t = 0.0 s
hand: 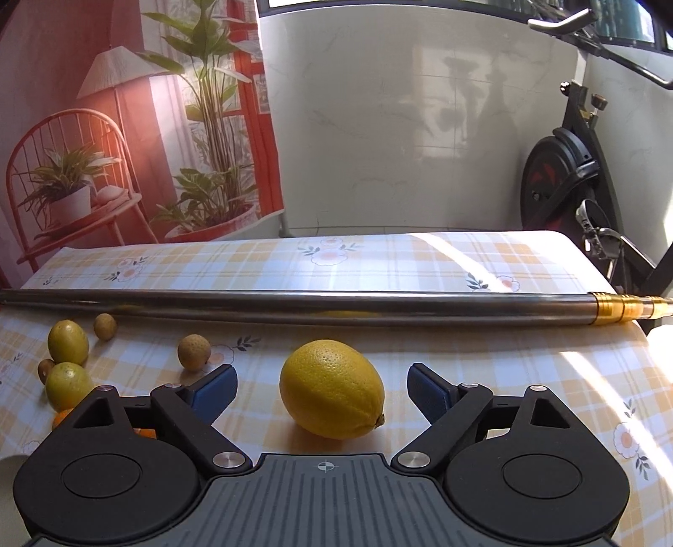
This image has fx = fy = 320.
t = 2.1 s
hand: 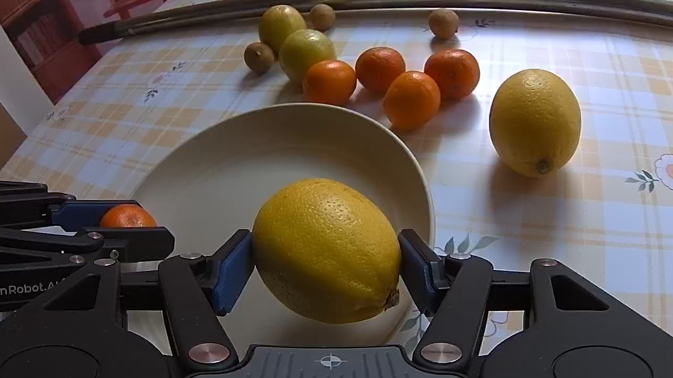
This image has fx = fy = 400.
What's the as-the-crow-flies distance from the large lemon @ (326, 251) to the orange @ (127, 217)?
13.9 centimeters
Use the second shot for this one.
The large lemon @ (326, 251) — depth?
11.5 centimeters
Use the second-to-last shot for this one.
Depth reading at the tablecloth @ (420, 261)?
31.7 centimeters
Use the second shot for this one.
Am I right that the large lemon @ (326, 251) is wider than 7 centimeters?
no
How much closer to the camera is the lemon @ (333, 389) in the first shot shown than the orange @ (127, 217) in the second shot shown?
5.0 centimeters
